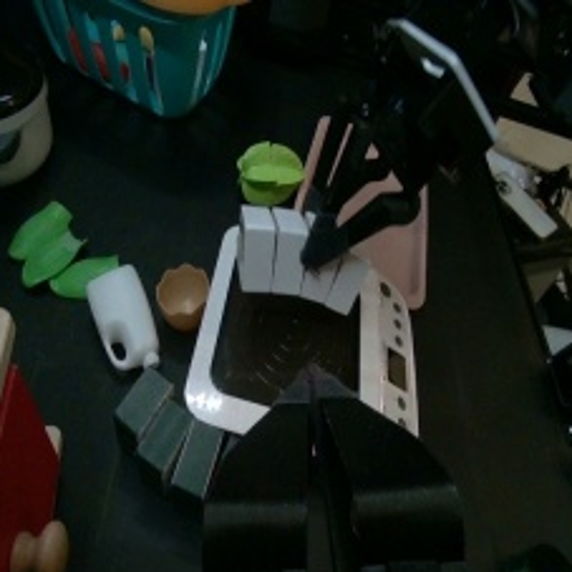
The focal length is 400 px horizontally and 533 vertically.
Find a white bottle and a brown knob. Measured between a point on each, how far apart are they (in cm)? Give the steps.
White bottle: pixel (117, 301), depth ≈ 31.1 cm
Brown knob: pixel (44, 555), depth ≈ 19.0 cm
Difference in the image plane ≈ 10.0 cm
Depth difference = 31.1 − 19.0 = 12.1 cm
Total distance = √(difference in the image plane² + depth difference²) = √(10.0² + 12.1²) = 15.7 cm
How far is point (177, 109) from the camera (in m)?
0.467
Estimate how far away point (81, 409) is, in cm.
29.6
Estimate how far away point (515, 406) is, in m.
0.394
